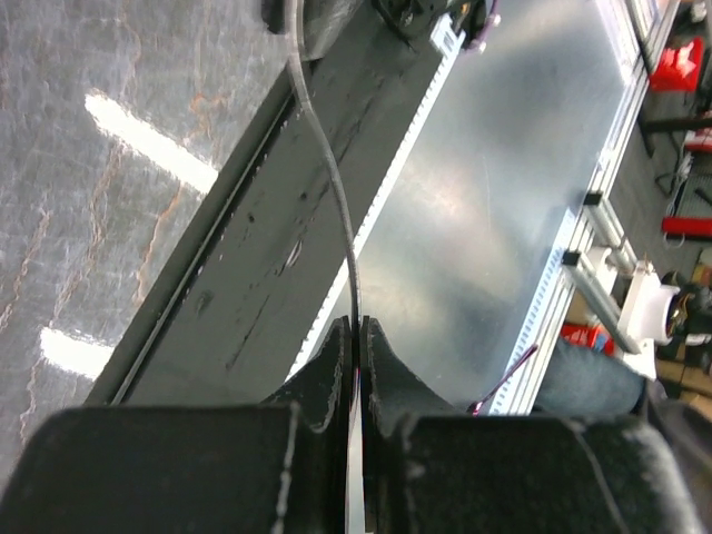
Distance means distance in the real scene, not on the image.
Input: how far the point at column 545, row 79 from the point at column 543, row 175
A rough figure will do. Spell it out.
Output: One hundred thirty millimetres
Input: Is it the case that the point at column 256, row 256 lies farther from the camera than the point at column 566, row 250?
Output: No
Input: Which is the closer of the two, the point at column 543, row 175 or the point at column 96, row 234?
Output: The point at column 96, row 234
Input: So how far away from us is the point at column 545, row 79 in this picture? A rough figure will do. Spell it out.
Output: Five hundred ninety-eight millimetres
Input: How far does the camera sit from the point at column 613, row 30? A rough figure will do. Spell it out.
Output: Seven hundred fifteen millimetres
